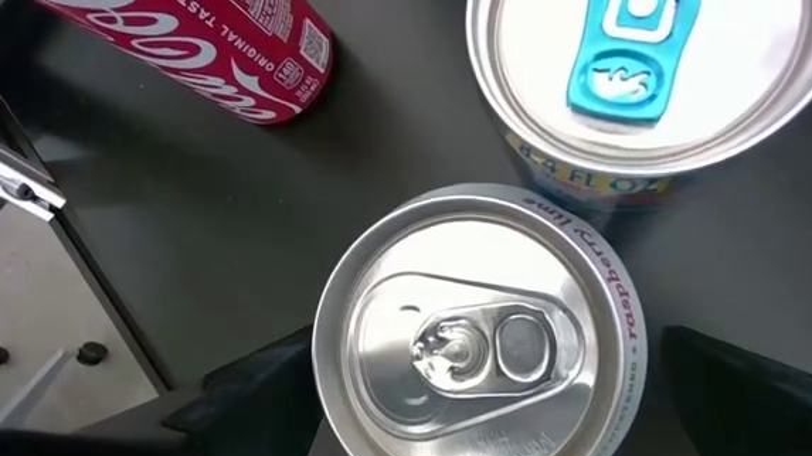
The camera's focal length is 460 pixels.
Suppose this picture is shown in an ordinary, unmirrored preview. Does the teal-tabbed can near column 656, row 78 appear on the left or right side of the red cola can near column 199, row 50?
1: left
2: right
2
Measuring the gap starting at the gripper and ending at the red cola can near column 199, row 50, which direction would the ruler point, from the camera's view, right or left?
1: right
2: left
2
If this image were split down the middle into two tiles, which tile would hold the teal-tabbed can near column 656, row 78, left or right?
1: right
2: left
1
